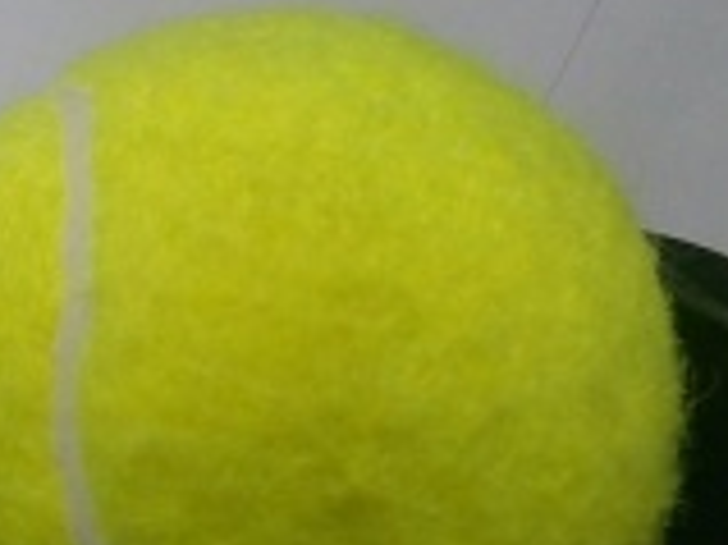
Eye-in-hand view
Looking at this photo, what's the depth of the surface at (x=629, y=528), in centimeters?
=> 6.2
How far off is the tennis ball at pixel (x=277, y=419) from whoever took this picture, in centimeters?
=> 5.0
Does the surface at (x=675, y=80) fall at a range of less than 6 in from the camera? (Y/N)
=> N
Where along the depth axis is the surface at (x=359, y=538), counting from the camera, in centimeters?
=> 5.1
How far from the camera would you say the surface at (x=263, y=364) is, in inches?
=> 2.0
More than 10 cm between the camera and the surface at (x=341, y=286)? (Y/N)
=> N
